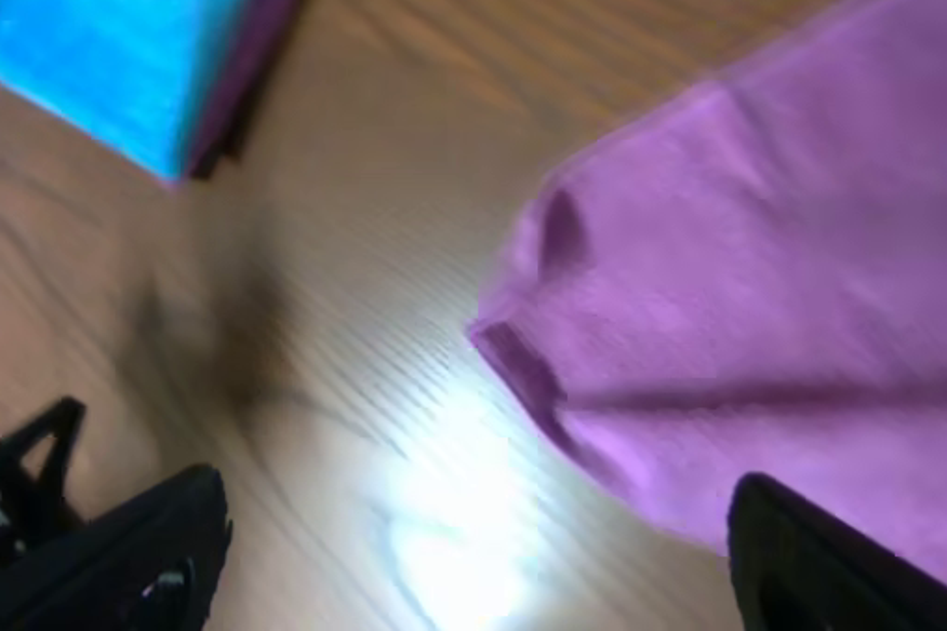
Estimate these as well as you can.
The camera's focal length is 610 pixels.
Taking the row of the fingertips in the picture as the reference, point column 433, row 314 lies above it.
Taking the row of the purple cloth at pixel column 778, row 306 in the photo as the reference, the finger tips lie below it.
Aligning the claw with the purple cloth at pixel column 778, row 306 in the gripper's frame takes 0.12 metres to the right and 0.03 metres down.
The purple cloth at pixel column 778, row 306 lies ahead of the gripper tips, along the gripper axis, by 0.15 metres.
